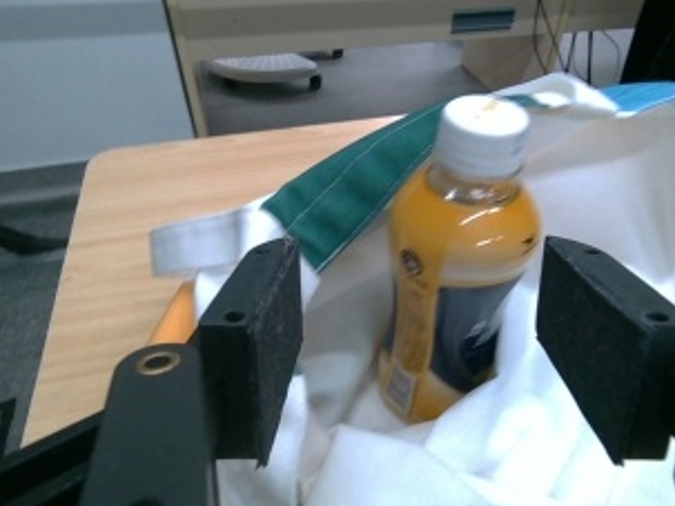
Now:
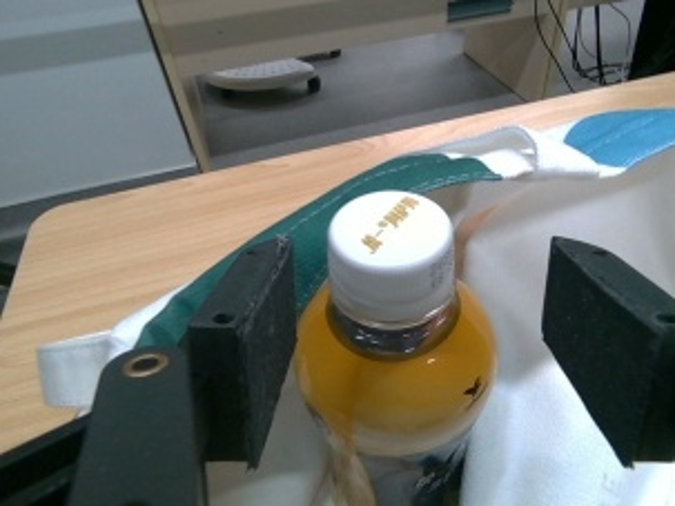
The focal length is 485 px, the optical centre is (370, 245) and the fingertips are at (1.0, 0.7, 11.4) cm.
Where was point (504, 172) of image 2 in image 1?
[550, 103]
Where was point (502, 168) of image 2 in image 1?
[549, 100]
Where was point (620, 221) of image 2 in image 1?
[619, 182]
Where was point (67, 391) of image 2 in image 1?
[189, 256]
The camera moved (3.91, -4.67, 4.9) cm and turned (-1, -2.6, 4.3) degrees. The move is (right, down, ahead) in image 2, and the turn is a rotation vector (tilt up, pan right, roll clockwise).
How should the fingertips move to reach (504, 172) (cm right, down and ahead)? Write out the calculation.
In image 1: (550, 103)
Lens distortion: small
With the camera's turn undone = (550, 103) rotated by (1, 2.6, -4.3) degrees = (565, 77)
Shift in y = 77 - 172 = -95 px
Pixels from centre = 77 - 245 = -168 px
Depth = (focal length * move down - pixels from centre * move ahead) / shift = (485 * (-4.67) - (-168) * 4.9) / (-95) = (-2264.95 - (-823.2)) / (-95) = -1441.75 / (-95) = 15.2 cm
Right of the camera = (x - centre x) * depth / focal length = (504 - 370) * 15.2 / 485 = 4.2 cm
Down from the camera = (y - centre y) * depth / focal length = (172 - 245) * 15.2 / 485 = -2.3 cm
From the fingertips = (right, down, depth) - fingertips = (4.2, -2.3, 15.2) - (1.0, 0.7, 11.4) = (3.2, -3.0, 3.8) cm
Would closing now pinch that exact spot? no
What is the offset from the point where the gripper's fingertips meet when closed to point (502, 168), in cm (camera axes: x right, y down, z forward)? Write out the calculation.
In image 1: (549, 100)
Lens distortion: small
With the camera's turn undone = (549, 100) rotated by (1, 2.6, -4.3) degrees = (563, 74)
Shift in y = 74 - 168 = -94 px
Pixels from centre = 74 - 245 = -171 px
Depth = (focal length * move down - pixels from centre * move ahead) / shift = (485 * (-4.67) - (-171) * 4.9) / (-94) = (-2264.95 - (-837.9)) / (-94) = -1427.05 / (-94) = 15.2 cm
Right of the camera = (x - centre x) * depth / focal length = (502 - 370) * 15.2 / 485 = 4.1 cm
Down from the camera = (y - centre y) * depth / focal length = (168 - 245) * 15.2 / 485 = -2.4 cm
From the fingertips = (right, down, depth) - fingertips = (4.1, -2.4, 15.2) - (1.0, 0.7, 11.4) = (3.1, -3.1, 3.8) cm
Would closing now pinch that exact spot? no
